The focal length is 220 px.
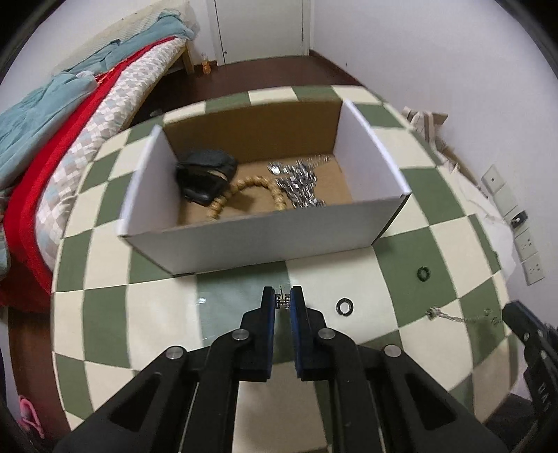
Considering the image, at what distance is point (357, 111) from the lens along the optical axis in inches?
6.09

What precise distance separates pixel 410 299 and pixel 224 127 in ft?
0.74

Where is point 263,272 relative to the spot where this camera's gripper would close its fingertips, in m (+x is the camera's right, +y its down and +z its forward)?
(-0.014, -0.006, 0.037)

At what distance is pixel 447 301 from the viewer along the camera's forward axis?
5.77 inches

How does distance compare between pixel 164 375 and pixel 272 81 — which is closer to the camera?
pixel 164 375

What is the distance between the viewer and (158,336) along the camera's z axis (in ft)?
0.46

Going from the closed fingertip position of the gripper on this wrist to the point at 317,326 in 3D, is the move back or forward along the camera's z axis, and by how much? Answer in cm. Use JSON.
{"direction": "back", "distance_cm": 4.9}

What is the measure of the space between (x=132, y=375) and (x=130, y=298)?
7.2cm

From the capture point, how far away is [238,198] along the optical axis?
0.20 metres

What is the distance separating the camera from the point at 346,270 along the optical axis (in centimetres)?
16.6

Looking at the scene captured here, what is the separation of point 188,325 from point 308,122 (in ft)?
0.69

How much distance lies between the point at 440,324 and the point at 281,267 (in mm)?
152

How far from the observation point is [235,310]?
15.4 centimetres

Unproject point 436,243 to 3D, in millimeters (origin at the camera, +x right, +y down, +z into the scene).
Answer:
(157, 7, 174)

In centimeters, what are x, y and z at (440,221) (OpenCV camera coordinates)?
(17.4, -1.7, 18.6)

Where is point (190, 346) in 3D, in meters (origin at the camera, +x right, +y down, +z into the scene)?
(-0.070, 0.085, 0.139)

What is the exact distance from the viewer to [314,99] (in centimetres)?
16.5

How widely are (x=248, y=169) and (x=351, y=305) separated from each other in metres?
0.16

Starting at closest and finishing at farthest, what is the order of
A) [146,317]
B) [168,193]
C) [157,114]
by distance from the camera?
[146,317], [168,193], [157,114]

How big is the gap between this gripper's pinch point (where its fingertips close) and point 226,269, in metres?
0.06

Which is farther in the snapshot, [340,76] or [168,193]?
[340,76]

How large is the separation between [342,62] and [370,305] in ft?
5.92

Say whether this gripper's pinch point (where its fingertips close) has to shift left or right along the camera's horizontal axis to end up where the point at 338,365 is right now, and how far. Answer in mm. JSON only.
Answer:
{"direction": "right", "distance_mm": 18}

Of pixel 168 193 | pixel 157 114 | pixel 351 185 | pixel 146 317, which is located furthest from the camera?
pixel 157 114

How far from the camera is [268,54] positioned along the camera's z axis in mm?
1570

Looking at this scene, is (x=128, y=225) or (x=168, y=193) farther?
(x=168, y=193)

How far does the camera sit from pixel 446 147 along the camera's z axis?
2.025 feet
